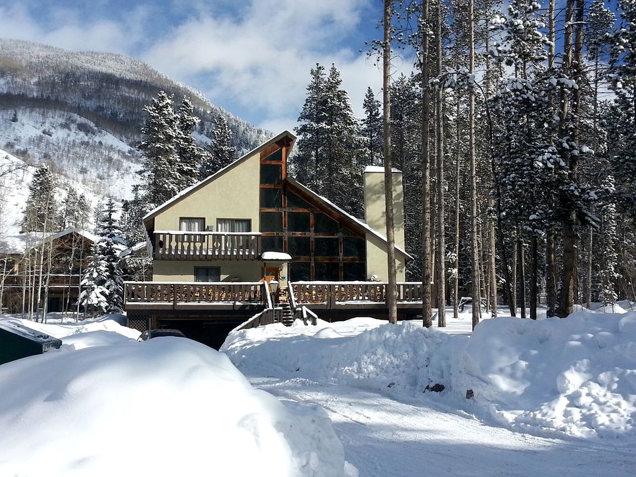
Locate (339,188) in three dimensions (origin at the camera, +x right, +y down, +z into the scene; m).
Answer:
(1.58, -3.64, 36.12)

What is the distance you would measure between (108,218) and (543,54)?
104 ft

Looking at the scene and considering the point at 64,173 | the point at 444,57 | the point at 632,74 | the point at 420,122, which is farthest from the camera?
the point at 64,173

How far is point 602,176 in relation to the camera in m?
21.3

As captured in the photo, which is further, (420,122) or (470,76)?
(420,122)

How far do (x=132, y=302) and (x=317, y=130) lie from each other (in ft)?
63.4

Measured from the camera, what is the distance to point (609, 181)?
21.1 meters

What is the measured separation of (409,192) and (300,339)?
24739 mm

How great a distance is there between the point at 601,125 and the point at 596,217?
113 inches

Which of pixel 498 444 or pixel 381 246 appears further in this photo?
pixel 381 246

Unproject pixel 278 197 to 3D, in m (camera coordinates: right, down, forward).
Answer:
(-2.12, -2.17, 26.20)

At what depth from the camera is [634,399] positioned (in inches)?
270

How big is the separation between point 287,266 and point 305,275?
1.08m

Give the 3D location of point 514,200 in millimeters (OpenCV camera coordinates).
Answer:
(6156, -1194, 15547)

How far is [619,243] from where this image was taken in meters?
32.4

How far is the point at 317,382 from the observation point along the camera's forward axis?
10703 millimetres

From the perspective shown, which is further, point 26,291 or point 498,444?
point 26,291

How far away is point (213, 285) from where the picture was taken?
21719 millimetres

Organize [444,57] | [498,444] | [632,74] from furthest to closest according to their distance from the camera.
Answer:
[444,57] > [632,74] > [498,444]

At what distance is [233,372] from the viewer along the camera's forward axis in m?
4.71

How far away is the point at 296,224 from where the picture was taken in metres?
26.1

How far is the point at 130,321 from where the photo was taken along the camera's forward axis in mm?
21266

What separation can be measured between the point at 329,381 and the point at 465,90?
1066cm
